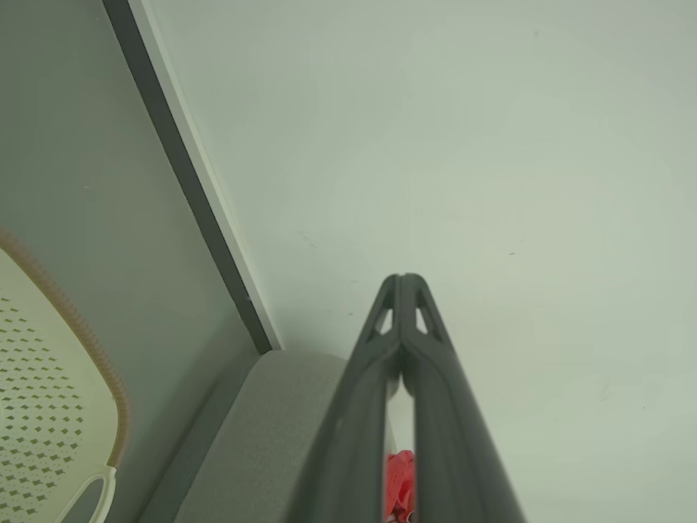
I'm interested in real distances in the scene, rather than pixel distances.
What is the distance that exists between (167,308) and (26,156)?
31.1 centimetres

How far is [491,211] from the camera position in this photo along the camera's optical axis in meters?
0.62

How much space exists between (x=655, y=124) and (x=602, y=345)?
1.361ft

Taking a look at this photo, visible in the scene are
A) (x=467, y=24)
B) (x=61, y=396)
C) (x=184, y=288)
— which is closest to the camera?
(x=61, y=396)

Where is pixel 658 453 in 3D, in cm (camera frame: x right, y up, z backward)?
(74.1, -46.2, -75.9)

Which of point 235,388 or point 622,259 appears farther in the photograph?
point 235,388

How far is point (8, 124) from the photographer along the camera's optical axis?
0.47 m

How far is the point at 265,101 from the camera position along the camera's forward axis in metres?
0.59

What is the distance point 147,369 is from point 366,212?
45.1 cm

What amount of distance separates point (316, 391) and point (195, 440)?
230 mm

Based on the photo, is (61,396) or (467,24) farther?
(467,24)

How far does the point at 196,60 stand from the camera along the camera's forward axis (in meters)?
0.57

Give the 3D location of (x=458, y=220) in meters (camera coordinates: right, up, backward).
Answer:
(0.196, 0.074, -0.636)

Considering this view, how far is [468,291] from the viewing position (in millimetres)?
705

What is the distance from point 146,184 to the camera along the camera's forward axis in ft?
2.20

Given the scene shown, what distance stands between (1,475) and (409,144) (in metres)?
0.64

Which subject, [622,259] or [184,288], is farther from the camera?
[184,288]

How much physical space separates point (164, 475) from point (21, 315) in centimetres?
44.8

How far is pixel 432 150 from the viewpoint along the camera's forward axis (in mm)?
584

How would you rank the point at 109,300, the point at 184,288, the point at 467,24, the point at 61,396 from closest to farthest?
the point at 61,396
the point at 467,24
the point at 109,300
the point at 184,288

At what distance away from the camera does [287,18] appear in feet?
1.72

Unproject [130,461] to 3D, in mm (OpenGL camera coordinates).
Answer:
(-335, -309, -595)

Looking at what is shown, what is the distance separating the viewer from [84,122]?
563 mm
